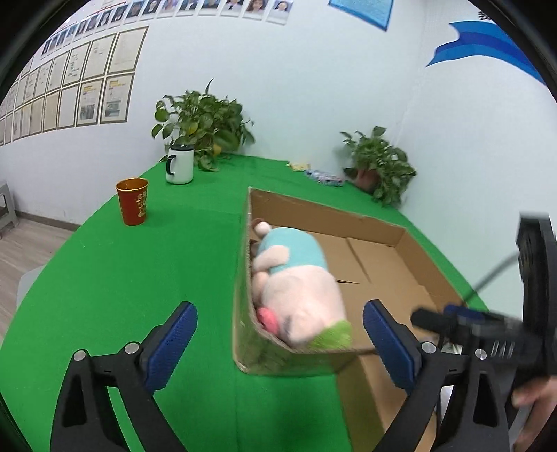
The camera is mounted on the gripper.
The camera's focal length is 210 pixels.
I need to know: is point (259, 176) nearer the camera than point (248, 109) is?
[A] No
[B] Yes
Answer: B
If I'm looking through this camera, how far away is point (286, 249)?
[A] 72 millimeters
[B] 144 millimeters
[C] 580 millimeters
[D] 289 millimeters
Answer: D
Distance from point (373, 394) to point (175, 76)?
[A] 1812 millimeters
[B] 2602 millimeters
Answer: A
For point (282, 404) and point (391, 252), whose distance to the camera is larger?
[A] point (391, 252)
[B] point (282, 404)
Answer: A
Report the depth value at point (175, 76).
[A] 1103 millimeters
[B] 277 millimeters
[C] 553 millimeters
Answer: A
